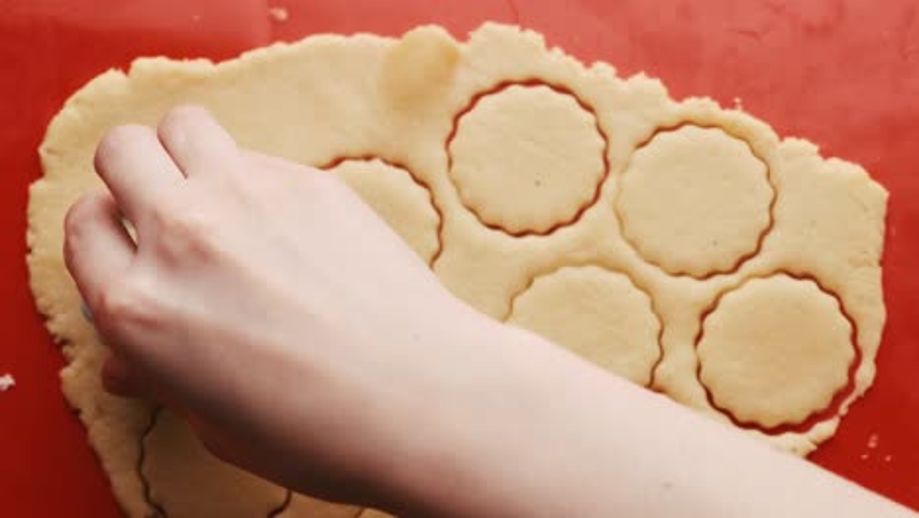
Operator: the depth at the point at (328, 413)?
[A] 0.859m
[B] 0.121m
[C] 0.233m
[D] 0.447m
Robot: D
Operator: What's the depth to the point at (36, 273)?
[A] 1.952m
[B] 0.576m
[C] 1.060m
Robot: B
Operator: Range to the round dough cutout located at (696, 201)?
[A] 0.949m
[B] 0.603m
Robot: B
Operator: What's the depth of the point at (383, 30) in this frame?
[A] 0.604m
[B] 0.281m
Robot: A
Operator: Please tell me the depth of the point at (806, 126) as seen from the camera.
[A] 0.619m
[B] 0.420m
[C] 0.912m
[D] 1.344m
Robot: A
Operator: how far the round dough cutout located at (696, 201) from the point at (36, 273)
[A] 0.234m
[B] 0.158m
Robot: A
